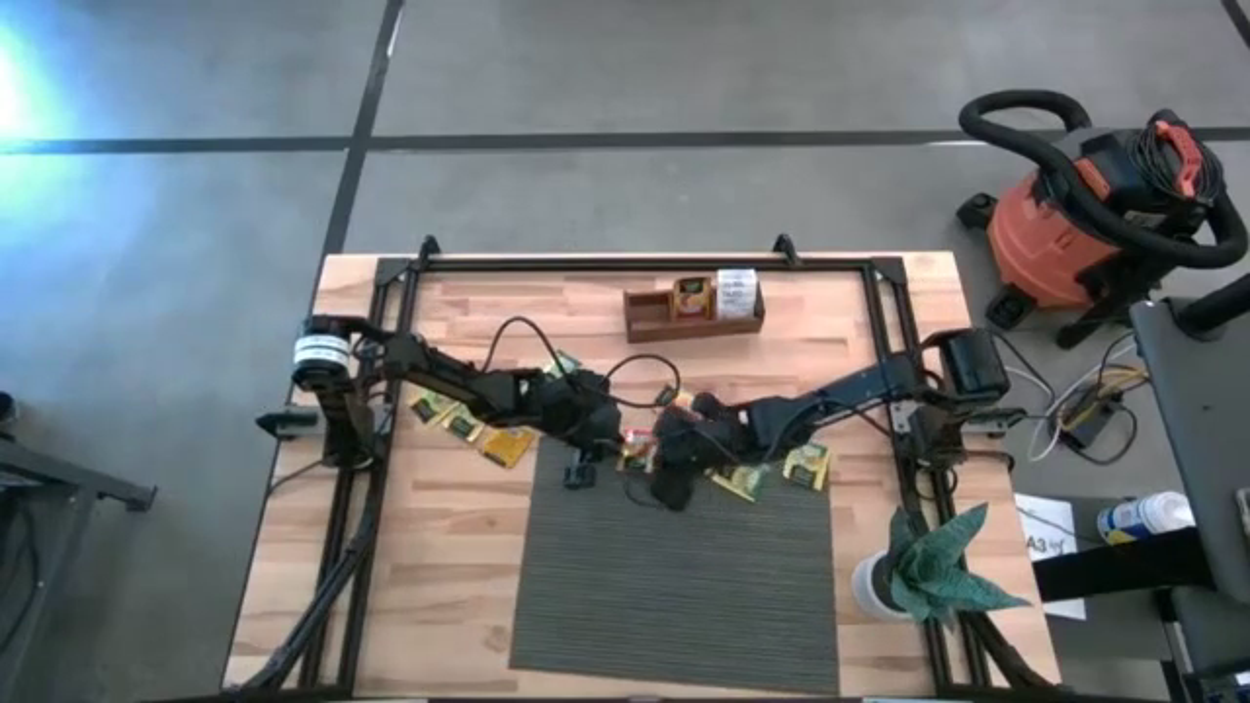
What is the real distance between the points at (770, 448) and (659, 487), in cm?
18.4
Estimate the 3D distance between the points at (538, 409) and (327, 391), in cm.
27.6
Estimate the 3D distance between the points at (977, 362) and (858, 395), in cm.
12.8
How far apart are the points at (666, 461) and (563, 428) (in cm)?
16.5
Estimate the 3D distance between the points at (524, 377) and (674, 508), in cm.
29.2
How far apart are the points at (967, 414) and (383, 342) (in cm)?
73.6
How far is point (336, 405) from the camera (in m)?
0.797
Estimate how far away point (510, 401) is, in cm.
85.9
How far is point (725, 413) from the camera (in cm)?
83.7
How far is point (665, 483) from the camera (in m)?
0.900
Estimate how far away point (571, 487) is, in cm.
94.7
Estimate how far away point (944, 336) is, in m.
0.703
